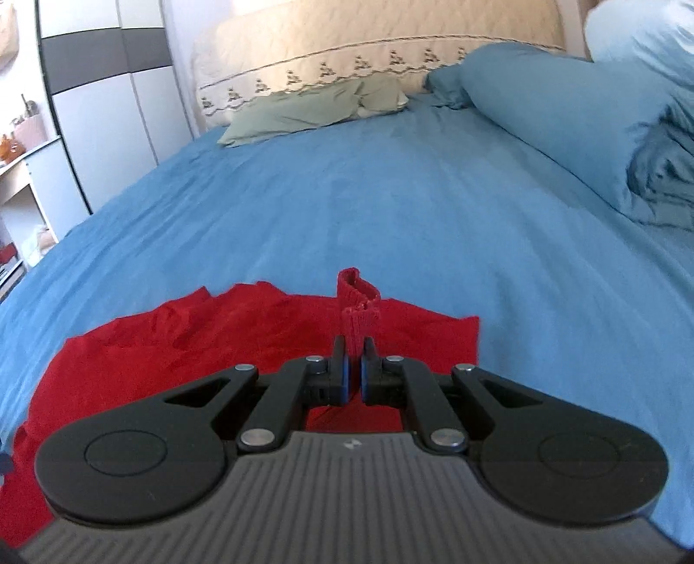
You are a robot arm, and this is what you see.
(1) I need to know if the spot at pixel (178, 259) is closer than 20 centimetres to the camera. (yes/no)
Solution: no
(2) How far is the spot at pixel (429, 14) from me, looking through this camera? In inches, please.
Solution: 39 inches
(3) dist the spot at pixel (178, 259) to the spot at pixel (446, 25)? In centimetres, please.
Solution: 135 centimetres
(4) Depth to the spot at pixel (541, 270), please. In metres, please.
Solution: 0.24 metres
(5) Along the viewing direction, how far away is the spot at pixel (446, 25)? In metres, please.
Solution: 1.00 metres
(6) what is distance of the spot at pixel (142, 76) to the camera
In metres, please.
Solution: 1.10 metres
